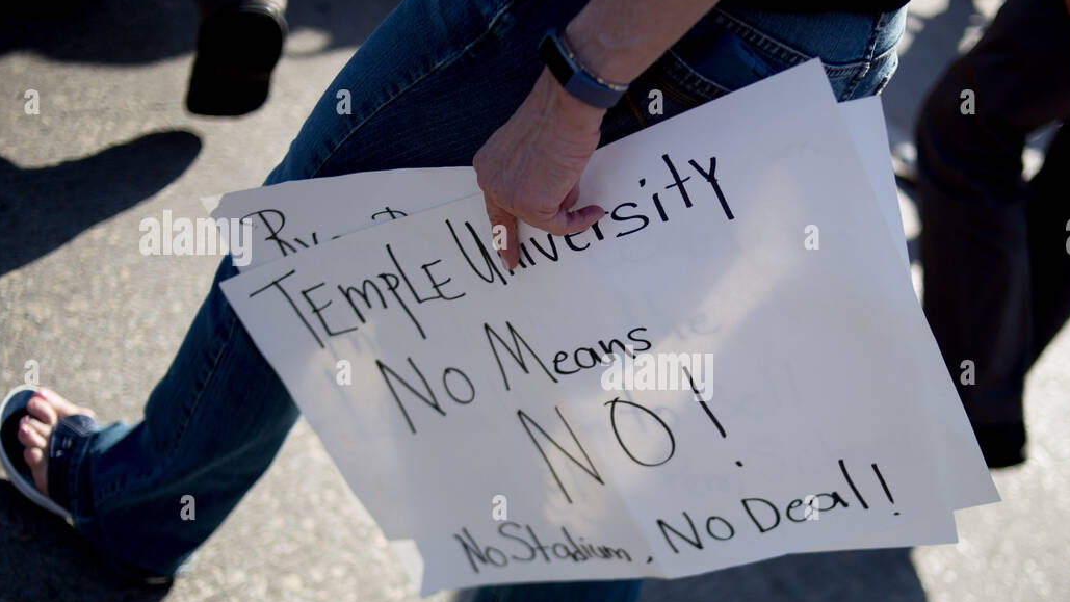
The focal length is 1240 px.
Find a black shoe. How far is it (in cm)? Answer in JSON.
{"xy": [236, 59], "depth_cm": 163.2}
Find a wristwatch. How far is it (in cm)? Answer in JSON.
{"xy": [577, 74], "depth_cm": 80.3}
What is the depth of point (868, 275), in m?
0.877
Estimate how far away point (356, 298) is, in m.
0.970
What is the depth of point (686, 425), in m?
0.946
